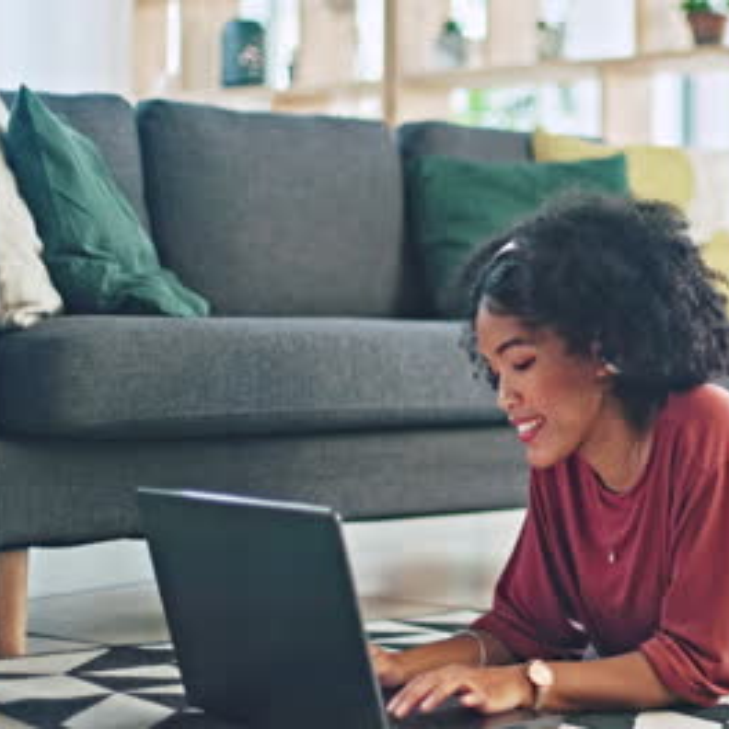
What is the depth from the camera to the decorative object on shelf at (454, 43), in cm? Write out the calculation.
Opposite edges: (452, 19), (452, 67)
True size parallel to the image plane ≈ 14.9 cm
Apparent size = 67 - 19 = 48 px
Focal length ≈ 1750 px
Distance from the camera = focal length * true size / apparent size = 1750 * 14.9 / 48 = 543.2 cm
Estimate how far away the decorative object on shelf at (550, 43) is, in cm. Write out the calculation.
Opposite edges: (550, 22), (550, 60)
True size parallel to the image plane ≈ 11.4 cm
Apparent size = 60 - 22 = 38 px
Distance from the camera = focal length * true size / apparent size = 1750 * 11.4 / 38 = 525.0 cm
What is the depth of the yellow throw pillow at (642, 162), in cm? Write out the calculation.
Opposite edges: (532, 136), (695, 183)
True size parallel to the image plane ≈ 37.7 cm
Apparent size = sqrt((695 - 532)^2 + (183 - 136)^2) = 170 px
Distance from the camera = focal length * true size / apparent size = 1750 * 37.7 / 170 = 388.1 cm
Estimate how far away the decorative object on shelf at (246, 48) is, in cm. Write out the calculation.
Opposite edges: (243, 17), (242, 87)
True size parallel to the image plane ≈ 22.7 cm
Apparent size = sqrt((243 - 242)^2 + (87 - 17)^2) = 70 px
Distance from the camera = focal length * true size / apparent size = 1750 * 22.7 / 70 = 567.5 cm
